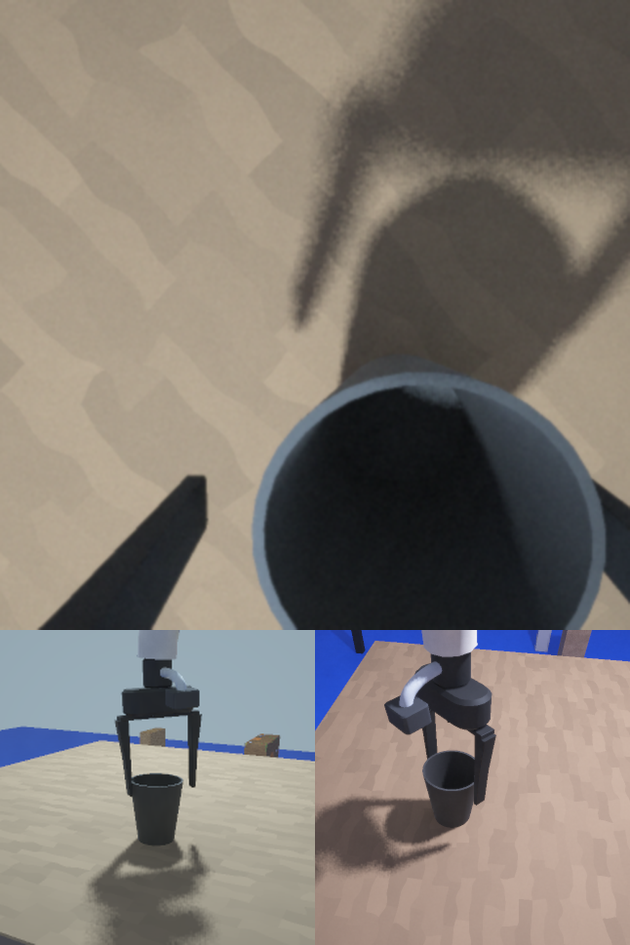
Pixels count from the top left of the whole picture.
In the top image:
Operator: How far away from the viewer does the cup at (x=427, y=510) sit?
Robot: 19 cm
Operator: From the camera's point of view, which is nearer: the surface at (x=317, y=532) or the surface at (x=313, y=387)?
Robot: the surface at (x=317, y=532)
Operator: What is the distance between the camera and the surface at (x=81, y=40)?
Robot: 22 cm
Operator: what's the real distance the cup at (x=427, y=510) to the surface at (x=349, y=73)
Robot: 18 cm
Operator: Tell me how far into the scene the surface at (x=349, y=73) sits, measured from the camera.
Robot: 21 cm
Operator: So how far away from us is the surface at (x=389, y=100) in this picture?
Robot: 21 cm
Operator: What is the distance between the camera and the surface at (x=100, y=89)?
Robot: 22 cm
Operator: Distance of the surface at (x=520, y=348) from camera < 42 cm?
Robot: yes
